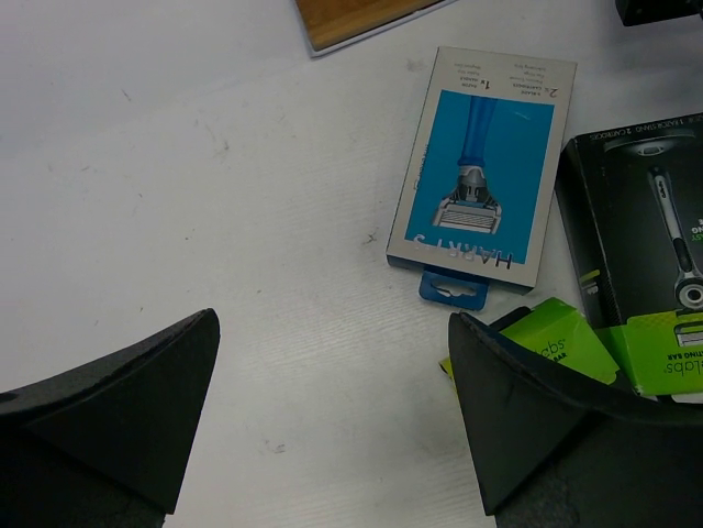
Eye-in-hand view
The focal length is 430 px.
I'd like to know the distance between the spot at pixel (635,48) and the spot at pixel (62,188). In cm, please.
The distance from the spot at pixel (635,48) to the spot at pixel (62,188) is 55.4 cm.
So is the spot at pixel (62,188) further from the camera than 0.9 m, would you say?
nope
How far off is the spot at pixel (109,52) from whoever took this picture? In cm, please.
The distance from the camera to the spot at pixel (109,52) is 46.0 cm.
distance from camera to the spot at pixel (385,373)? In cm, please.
The z-distance from the camera to the spot at pixel (385,373) is 34.6 cm.
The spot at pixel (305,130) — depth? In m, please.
The camera is separated from the spot at pixel (305,130) by 0.403 m.
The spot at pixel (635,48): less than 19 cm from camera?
nope
